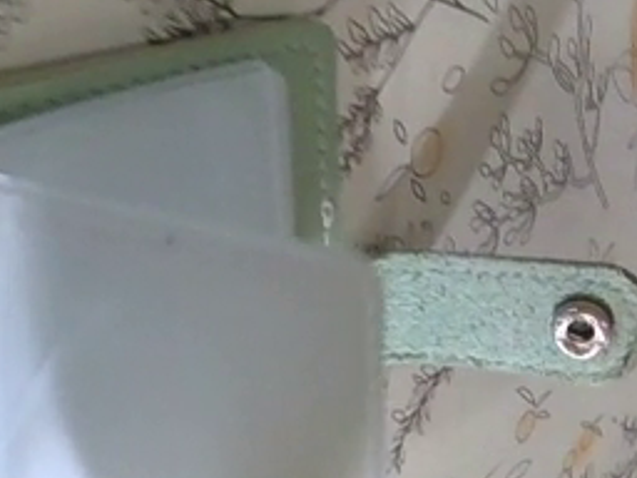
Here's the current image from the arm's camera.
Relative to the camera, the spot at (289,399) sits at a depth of 10 centimetres.
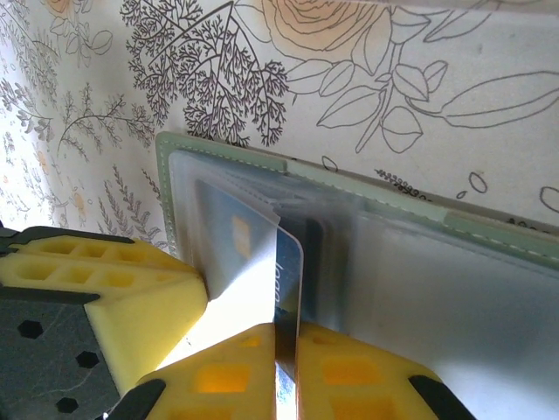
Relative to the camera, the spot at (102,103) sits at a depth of 16 centimetres.
